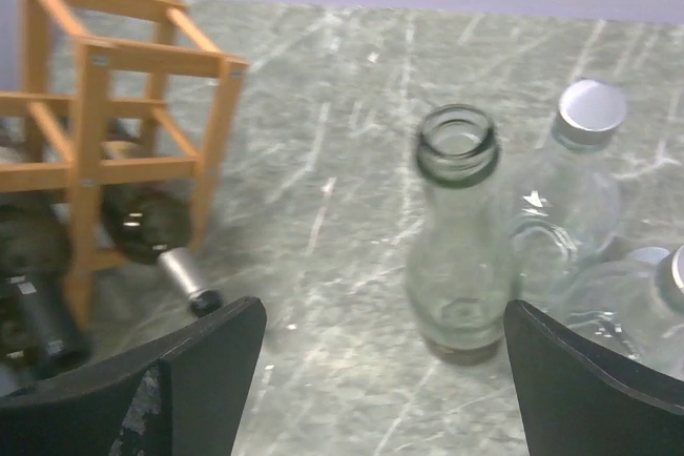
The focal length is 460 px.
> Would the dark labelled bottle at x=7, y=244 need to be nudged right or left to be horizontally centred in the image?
right
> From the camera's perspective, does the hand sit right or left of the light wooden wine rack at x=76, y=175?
right
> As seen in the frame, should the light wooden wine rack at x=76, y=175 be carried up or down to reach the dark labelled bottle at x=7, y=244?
down
